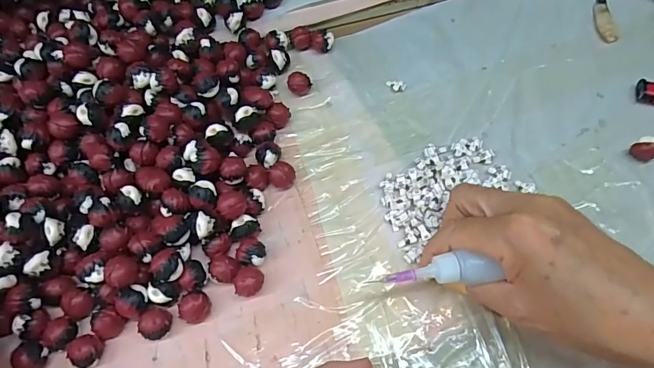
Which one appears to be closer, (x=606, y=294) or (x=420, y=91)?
(x=606, y=294)

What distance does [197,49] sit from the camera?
364mm

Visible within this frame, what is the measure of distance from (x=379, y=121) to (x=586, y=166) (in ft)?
0.530

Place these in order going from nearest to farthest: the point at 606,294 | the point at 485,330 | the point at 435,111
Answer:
1. the point at 606,294
2. the point at 485,330
3. the point at 435,111

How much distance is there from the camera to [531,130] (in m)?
0.349

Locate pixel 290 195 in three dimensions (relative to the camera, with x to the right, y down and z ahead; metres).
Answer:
(-0.027, 0.009, 0.330)

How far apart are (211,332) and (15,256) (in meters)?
0.136

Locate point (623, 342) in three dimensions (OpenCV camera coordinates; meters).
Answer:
(0.137, 0.073, 0.201)

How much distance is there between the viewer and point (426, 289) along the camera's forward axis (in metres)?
0.289

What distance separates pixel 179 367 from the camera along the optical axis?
27.3 centimetres

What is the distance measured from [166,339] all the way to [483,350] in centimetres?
20.1

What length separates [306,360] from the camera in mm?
270

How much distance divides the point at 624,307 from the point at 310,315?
0.172 meters

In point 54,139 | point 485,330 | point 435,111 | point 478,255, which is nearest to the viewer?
point 478,255

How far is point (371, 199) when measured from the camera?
1.052 ft

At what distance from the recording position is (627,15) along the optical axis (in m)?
0.409

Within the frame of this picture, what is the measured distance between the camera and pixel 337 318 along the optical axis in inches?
11.08

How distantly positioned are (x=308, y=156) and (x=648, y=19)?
0.350 m

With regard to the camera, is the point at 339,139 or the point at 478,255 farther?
the point at 339,139

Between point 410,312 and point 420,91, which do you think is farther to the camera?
point 420,91

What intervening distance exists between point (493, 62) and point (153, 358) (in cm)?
35.5

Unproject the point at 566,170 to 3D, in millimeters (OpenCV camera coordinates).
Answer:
(183, -10, 332)

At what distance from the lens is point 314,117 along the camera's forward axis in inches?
14.29
